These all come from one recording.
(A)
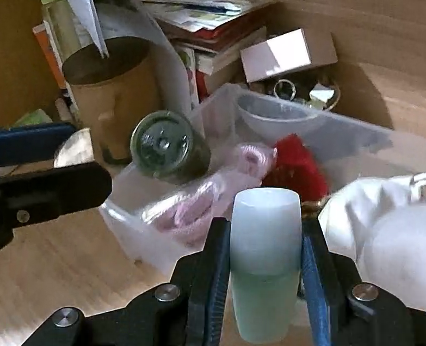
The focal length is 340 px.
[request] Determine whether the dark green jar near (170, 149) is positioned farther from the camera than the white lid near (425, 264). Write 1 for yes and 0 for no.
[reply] 1
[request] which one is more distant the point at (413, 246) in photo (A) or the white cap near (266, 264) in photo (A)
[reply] The point at (413, 246) in photo (A).
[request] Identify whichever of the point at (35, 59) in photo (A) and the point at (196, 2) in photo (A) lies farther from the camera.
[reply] The point at (35, 59) in photo (A).
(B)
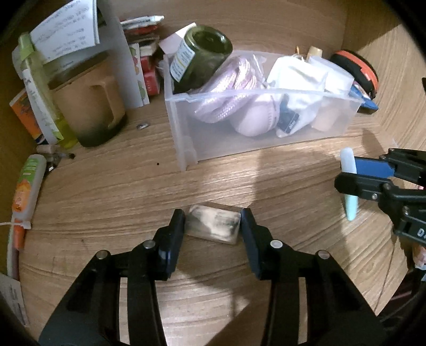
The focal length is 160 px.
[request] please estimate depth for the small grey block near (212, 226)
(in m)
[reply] 0.114 m.
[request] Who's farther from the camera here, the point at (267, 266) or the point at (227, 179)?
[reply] The point at (227, 179).
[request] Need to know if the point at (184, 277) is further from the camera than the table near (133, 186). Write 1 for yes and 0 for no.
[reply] 0
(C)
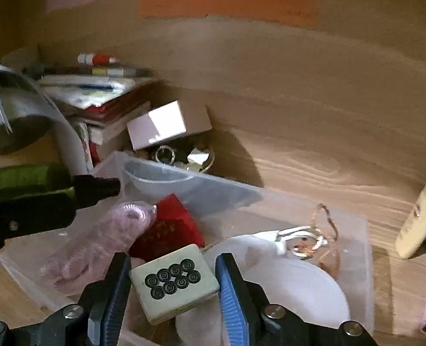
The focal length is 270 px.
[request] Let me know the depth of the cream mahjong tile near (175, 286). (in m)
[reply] 0.103 m.
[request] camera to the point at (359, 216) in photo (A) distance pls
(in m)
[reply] 0.157 m.
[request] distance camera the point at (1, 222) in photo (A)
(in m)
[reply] 0.096 m.
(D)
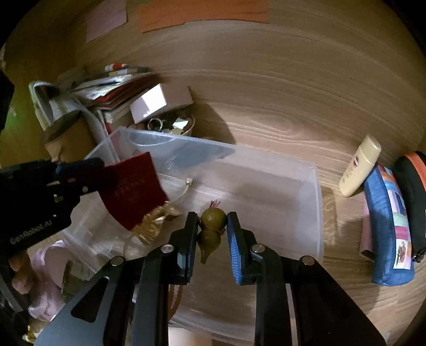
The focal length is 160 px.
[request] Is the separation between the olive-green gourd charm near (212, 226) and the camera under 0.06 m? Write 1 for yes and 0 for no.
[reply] 0
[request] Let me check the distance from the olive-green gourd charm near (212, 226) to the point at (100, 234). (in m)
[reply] 0.165 m.
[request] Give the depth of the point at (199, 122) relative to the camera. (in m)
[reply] 0.277 m.
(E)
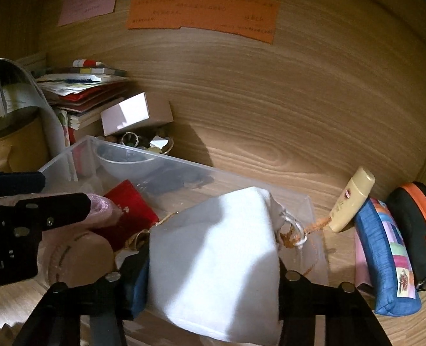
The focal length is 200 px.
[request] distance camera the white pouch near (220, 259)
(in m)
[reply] 0.078 m.
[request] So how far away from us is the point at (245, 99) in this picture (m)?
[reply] 0.243 m.
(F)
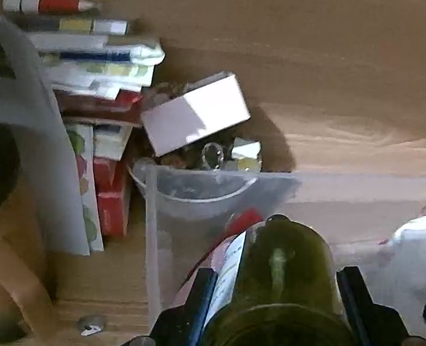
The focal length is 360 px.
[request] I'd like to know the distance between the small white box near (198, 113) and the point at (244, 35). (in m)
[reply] 0.090 m.
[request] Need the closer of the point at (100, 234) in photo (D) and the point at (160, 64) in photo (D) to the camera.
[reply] The point at (100, 234) in photo (D).
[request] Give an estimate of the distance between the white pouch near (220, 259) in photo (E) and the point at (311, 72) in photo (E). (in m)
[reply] 0.238 m.
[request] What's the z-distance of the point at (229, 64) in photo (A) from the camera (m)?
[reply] 0.318 m.
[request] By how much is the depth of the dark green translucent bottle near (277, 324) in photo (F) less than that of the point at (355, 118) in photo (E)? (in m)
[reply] 0.137 m.
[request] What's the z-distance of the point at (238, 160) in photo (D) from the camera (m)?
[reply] 0.172 m.
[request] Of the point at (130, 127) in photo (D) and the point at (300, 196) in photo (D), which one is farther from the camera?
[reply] The point at (130, 127) in photo (D).
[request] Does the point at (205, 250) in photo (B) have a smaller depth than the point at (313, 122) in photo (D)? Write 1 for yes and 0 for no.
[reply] 1
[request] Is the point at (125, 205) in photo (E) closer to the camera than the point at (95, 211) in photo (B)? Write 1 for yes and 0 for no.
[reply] 0
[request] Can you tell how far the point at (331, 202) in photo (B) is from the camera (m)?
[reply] 0.133 m.
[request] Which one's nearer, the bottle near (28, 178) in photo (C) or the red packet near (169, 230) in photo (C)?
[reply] The bottle.
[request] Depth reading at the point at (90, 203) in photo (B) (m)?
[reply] 0.133 m.
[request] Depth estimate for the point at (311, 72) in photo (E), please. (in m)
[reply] 0.201 m.
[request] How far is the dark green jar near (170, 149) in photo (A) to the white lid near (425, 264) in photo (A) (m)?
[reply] 0.147 m.
